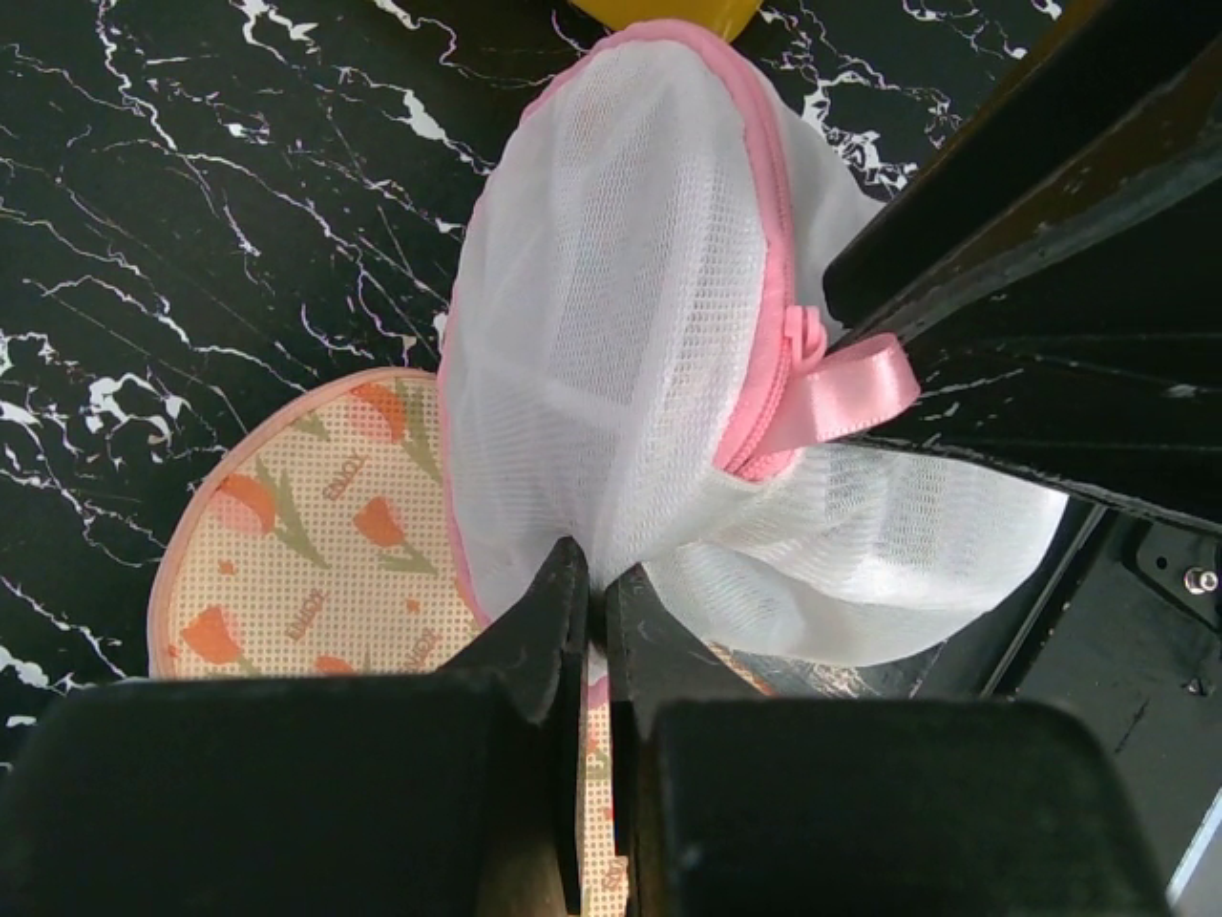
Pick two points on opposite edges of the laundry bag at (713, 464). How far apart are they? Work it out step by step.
Actual size ≈ 15.7 cm
Edge pixels: (510, 143), (840, 664)
Apparent size = √((840 − 510)² + (664 − 143)²) = 617 px
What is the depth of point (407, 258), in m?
0.347
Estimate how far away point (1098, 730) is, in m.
0.369
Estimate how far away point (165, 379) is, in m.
0.330
